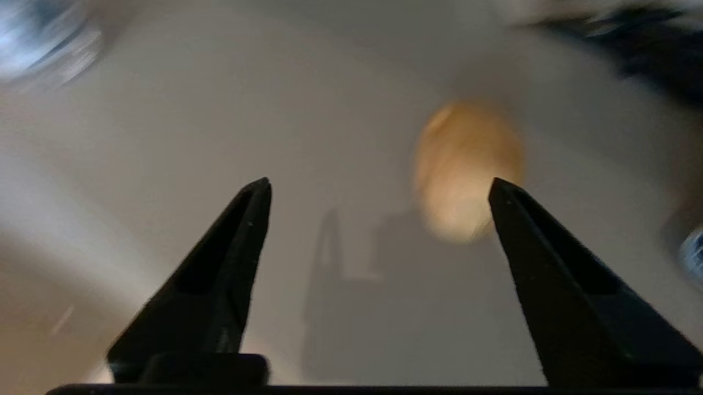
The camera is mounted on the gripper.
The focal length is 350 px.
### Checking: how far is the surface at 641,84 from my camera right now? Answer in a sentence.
The estimated depth of the surface at 641,84 from the camera is 281 mm.

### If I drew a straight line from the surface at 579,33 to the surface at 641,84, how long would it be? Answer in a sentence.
The segment joining the surface at 579,33 and the surface at 641,84 has a length of 66 mm.

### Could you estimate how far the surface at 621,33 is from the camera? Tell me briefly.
The surface at 621,33 sits 292 mm from the camera.

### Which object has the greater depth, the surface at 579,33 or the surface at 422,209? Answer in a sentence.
When the surface at 579,33 and the surface at 422,209 are compared by camera distance, the farther is the surface at 579,33.

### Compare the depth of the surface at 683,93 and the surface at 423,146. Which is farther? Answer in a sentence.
Ranking the surface at 683,93 and the surface at 423,146 by depth, the farther comes out as the surface at 683,93.

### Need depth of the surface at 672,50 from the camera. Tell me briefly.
The depth of the surface at 672,50 is 269 mm.

